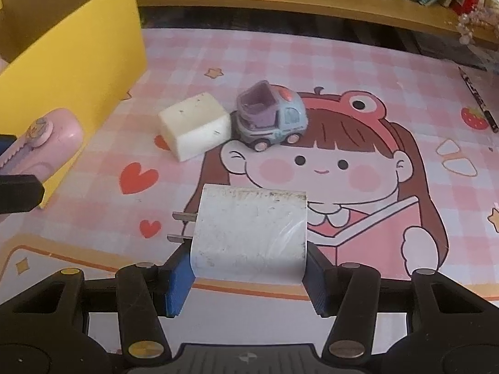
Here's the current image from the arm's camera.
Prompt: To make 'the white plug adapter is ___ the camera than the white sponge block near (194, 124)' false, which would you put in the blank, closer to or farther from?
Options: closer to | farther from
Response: farther from

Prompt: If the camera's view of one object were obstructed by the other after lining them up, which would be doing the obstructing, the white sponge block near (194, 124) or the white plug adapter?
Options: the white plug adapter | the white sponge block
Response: the white plug adapter

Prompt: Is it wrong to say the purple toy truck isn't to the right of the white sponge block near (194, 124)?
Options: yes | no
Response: yes

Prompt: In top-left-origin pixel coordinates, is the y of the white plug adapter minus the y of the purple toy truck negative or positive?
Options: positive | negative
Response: positive

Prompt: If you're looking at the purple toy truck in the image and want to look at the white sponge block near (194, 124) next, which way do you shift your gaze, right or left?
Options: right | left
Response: left

